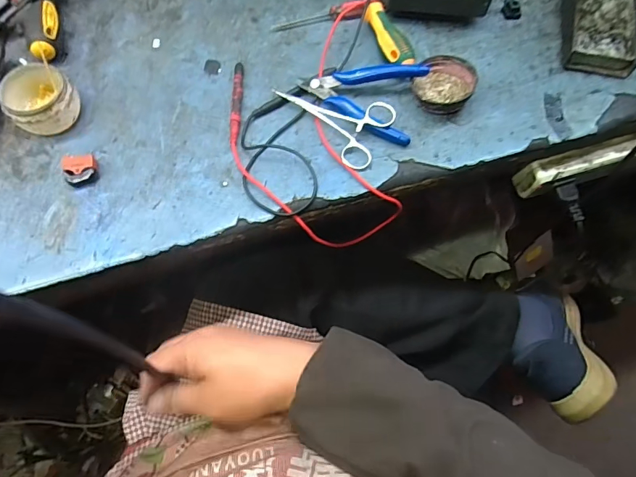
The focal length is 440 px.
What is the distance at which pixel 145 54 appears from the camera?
0.47 m

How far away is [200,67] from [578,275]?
109.7 cm

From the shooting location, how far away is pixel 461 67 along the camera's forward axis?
439 millimetres

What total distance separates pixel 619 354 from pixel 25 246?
53.87 inches

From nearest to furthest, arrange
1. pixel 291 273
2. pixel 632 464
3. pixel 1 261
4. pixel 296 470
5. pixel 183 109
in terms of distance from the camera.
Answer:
pixel 296 470 → pixel 1 261 → pixel 183 109 → pixel 291 273 → pixel 632 464

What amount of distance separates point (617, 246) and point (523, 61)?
2.968ft

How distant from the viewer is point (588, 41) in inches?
18.53

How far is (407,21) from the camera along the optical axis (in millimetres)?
487

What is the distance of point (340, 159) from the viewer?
410mm

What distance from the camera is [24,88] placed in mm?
420

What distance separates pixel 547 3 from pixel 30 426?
1.22 m

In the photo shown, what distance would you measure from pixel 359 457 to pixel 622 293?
3.843 ft

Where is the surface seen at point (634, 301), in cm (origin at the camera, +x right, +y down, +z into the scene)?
(83.3, 16.5, 114.8)

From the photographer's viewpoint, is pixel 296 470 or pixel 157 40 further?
pixel 157 40

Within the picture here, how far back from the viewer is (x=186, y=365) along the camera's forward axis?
346 mm

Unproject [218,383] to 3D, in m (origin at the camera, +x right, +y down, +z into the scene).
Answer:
(-0.076, 0.111, 0.334)

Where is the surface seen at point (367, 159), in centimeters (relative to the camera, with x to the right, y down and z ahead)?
(4.6, -7.4, 41.1)

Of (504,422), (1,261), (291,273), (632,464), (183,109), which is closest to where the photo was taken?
(504,422)

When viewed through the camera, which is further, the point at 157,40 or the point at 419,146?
the point at 157,40

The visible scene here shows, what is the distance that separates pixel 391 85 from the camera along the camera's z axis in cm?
44.9

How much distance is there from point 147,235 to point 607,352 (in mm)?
1265

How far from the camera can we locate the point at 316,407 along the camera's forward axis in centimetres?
30.7

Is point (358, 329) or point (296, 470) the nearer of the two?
point (296, 470)
